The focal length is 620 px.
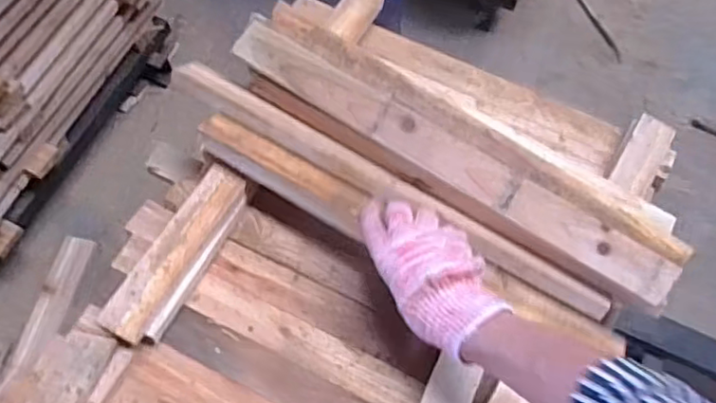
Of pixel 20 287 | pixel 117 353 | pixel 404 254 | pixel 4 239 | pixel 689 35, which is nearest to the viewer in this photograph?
pixel 404 254

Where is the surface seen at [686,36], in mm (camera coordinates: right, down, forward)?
(995, -499, 1916)

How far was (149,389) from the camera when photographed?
62.7 cm

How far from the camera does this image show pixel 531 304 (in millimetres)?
618

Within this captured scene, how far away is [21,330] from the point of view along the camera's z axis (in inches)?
48.72

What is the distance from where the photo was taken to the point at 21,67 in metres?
1.09

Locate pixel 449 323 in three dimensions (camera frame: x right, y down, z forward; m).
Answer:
(0.078, 0.104, 0.526)

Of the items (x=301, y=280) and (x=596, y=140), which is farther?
(x=596, y=140)

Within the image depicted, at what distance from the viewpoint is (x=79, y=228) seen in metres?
1.40

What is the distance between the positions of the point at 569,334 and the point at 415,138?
0.804 ft

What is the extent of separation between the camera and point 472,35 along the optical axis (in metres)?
1.74

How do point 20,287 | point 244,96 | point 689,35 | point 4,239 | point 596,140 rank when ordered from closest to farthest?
point 244,96 < point 596,140 < point 4,239 < point 20,287 < point 689,35

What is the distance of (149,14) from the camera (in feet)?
4.59

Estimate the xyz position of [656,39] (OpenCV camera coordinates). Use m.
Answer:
(0.890, -0.482, 1.882)

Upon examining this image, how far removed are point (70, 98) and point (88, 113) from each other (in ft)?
0.31

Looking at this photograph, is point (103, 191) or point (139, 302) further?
point (103, 191)

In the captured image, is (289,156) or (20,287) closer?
(289,156)

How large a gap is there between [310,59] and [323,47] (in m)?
0.03

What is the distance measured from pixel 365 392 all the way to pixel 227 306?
173 mm

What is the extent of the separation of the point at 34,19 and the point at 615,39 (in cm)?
153.0

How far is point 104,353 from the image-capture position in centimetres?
60.9

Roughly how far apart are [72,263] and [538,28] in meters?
1.33

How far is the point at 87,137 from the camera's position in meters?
1.38
